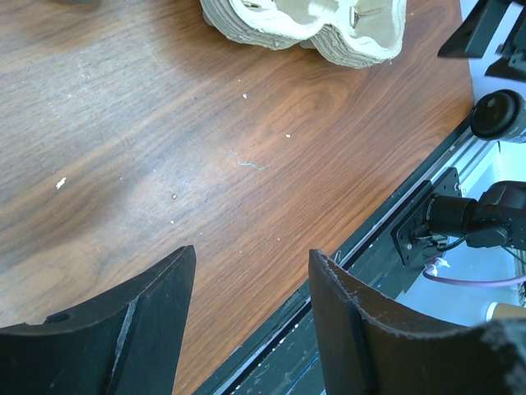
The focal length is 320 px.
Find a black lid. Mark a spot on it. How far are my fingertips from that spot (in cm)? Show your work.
Where the fingertips would meet: at (250, 253), depth ≈ 14.8 cm
Black lid: at (497, 109), depth ≈ 55.5 cm
Forward = object depth − fingertip depth = 55.5 − 14.8 = 40.7 cm
Right of the fingertips ≈ 41.0 cm
Down from the fingertips ≈ -18.4 cm
Total distance = √(forward² + right² + down²) = √(40.7² + 41.0² + (-18.4)²) = 60.6 cm
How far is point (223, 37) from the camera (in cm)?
28.9
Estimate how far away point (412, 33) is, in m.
0.462
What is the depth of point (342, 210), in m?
0.409
